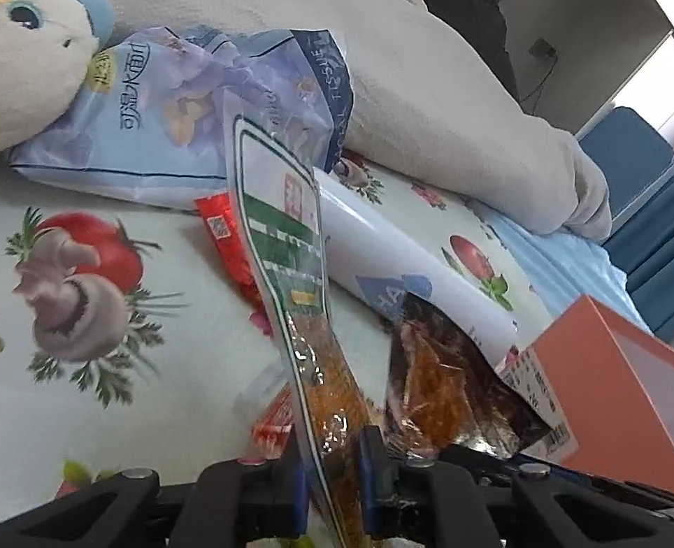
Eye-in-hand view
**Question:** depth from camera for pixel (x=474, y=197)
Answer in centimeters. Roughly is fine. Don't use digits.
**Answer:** seventy-one centimetres

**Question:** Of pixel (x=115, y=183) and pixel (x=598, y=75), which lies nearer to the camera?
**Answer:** pixel (x=115, y=183)

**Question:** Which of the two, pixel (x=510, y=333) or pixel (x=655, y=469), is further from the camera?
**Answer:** pixel (x=510, y=333)

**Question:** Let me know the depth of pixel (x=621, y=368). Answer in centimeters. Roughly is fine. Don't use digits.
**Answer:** thirty centimetres

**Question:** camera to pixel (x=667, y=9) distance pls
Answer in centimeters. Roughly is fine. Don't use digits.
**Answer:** one hundred forty-eight centimetres

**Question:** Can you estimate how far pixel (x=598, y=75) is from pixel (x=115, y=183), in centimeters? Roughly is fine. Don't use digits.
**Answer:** two hundred ten centimetres

